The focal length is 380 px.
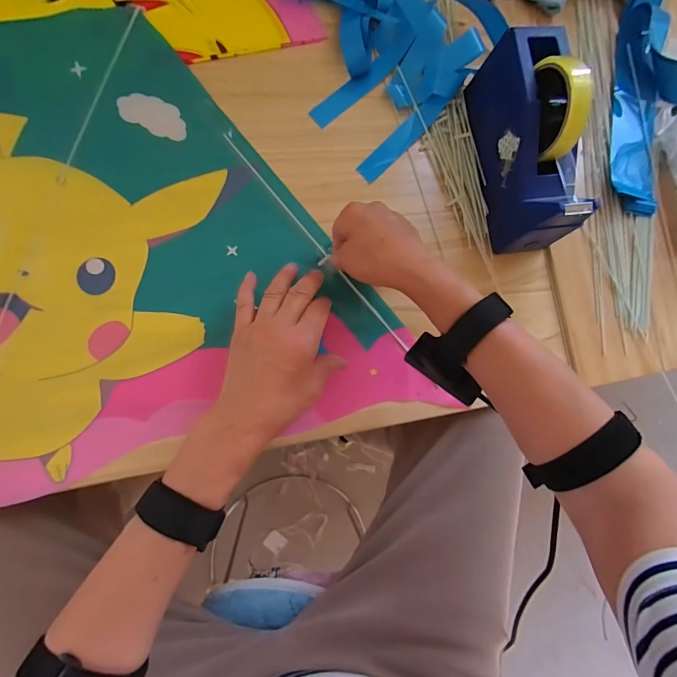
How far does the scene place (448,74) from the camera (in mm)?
425

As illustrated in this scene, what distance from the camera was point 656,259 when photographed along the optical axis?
1.557ft

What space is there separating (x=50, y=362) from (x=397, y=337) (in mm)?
347

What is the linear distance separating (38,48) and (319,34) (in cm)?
29.4

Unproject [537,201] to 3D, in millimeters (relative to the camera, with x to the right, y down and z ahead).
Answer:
(196, -135, 374)

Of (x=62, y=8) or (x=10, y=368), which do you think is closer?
(x=10, y=368)

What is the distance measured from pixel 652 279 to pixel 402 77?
0.390 metres

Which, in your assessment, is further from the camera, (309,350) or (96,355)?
(96,355)

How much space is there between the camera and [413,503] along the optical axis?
41.0 cm

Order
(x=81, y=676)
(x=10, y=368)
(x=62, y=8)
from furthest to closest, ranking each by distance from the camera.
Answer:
(x=62, y=8) > (x=10, y=368) > (x=81, y=676)

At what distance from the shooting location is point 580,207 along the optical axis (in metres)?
0.361

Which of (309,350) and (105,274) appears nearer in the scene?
(309,350)

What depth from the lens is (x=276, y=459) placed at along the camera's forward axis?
862mm

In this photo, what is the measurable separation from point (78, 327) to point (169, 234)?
0.419 feet

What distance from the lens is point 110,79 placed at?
0.391 meters

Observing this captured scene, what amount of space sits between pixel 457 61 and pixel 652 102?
0.274m

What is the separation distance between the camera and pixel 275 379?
30.2 cm

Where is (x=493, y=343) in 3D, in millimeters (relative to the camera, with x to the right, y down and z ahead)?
(109, 4, 266)

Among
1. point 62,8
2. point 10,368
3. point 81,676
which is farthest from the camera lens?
point 62,8

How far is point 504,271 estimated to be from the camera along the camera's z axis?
0.438 meters

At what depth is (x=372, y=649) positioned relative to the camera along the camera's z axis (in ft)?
1.193

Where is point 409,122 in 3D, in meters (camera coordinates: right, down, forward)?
(0.083, -0.251, 0.441)

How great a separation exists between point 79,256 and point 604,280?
58.2 cm
